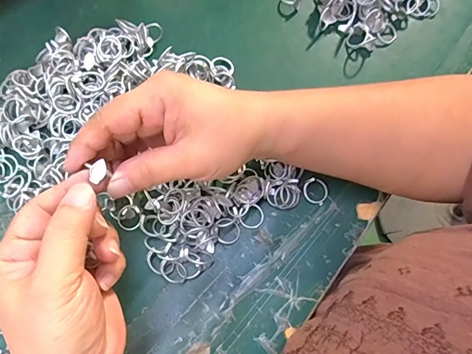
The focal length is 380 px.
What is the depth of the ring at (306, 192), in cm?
29.8
